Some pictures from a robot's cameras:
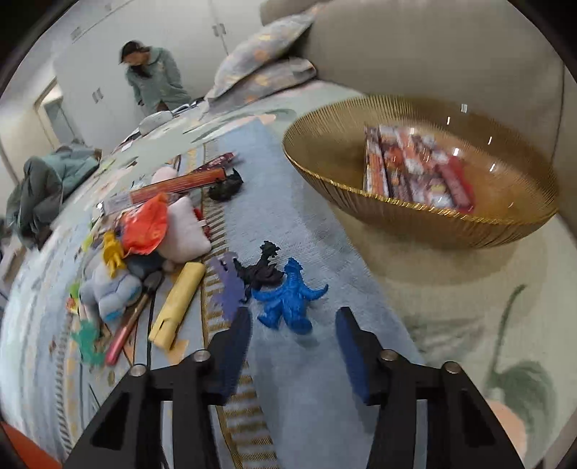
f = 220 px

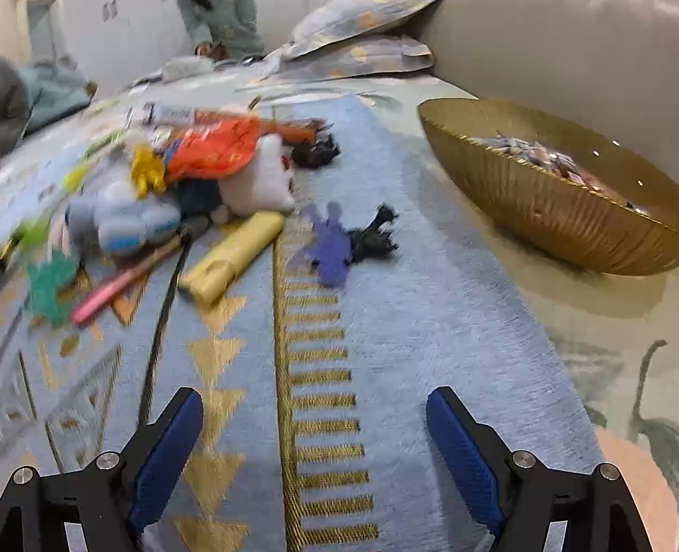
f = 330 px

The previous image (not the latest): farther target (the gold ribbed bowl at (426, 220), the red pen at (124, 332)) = The red pen
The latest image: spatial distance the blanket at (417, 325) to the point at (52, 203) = 0.399 m
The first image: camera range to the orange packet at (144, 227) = 0.161 m
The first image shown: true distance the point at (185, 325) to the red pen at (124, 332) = 0.076 m
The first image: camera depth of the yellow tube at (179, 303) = 0.158 m
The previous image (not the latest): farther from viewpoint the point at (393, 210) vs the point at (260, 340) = The point at (260, 340)
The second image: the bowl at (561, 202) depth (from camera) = 0.133 m
